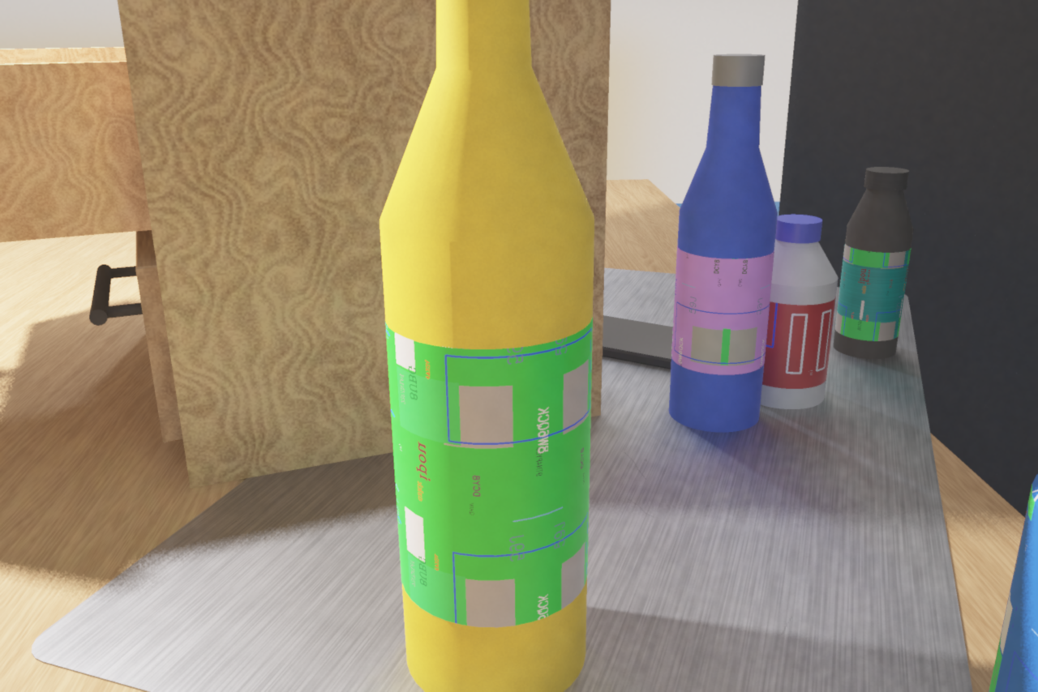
Looking at the spot at (215, 589) and the spot at (770, 368), the camera sits closer to the spot at (215, 589).
The actual distance between the bottle at (724, 262) and the spot at (222, 481) is close to 32.4 cm.
The range from the camera to the spot at (445, 399) is 30.7 cm.
The distance from the spot at (215, 589) to the spot at (535, 566) is 18.1 cm.
Of the pair the spot at (535, 566) and the spot at (152, 331), the one farther out is the spot at (152, 331).
Seen from the camera, the spot at (766, 449) lies at a depth of 55.9 cm.
The vector from the spot at (445, 399) to the spot at (152, 331) has a length of 27.4 cm.
